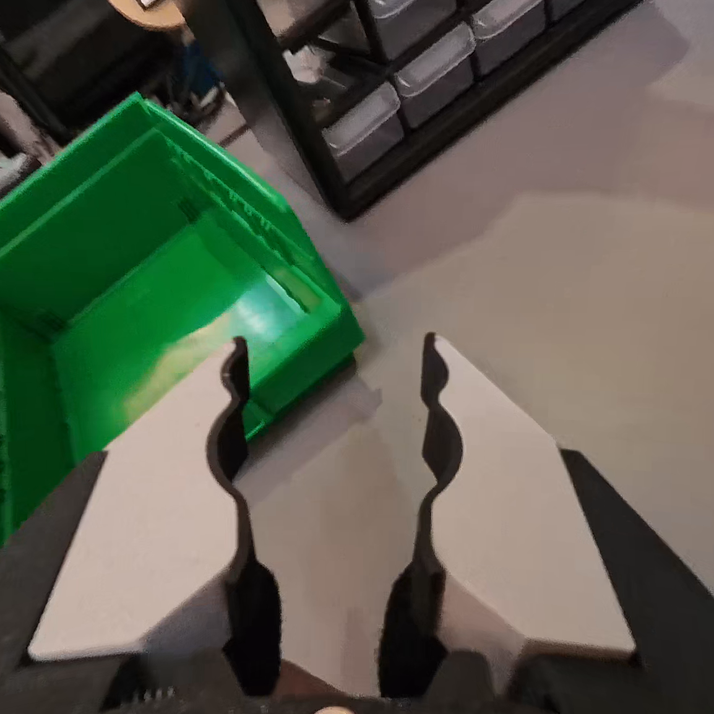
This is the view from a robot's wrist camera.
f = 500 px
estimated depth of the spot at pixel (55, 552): 7.0 centimeters
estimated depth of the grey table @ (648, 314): 22.7 centimeters
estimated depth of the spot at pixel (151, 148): 41.2 centimeters
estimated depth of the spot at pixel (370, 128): 32.5 centimeters
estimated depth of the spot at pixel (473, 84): 36.0 centimeters
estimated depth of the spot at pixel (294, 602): 20.9 centimeters
